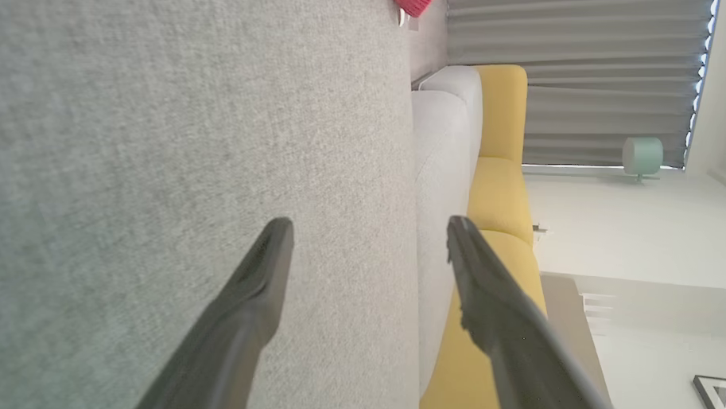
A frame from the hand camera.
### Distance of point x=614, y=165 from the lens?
3.474 m.

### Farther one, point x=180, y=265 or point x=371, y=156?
Point x=371, y=156.

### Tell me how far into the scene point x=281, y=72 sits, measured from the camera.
0.150 m.

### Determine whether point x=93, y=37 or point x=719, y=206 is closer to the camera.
Point x=93, y=37.

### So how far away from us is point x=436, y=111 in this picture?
1.191 m.

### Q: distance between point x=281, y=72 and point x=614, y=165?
4.071 m.

